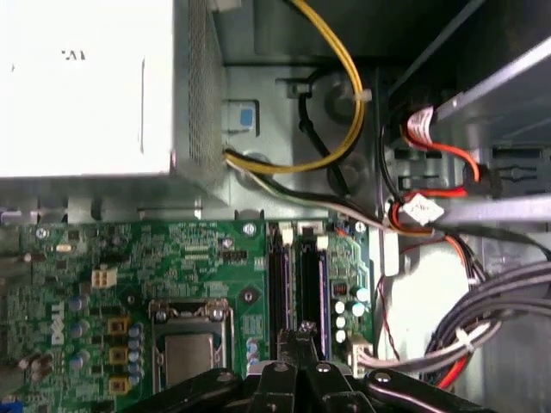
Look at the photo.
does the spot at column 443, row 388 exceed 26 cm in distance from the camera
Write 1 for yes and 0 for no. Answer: 0
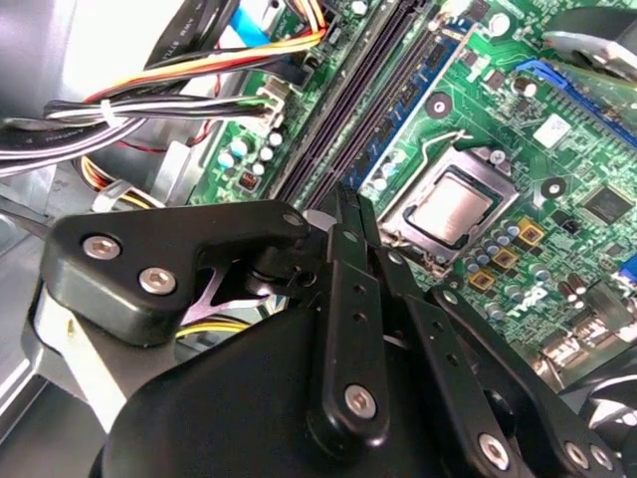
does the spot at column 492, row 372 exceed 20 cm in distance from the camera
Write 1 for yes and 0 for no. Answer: 0
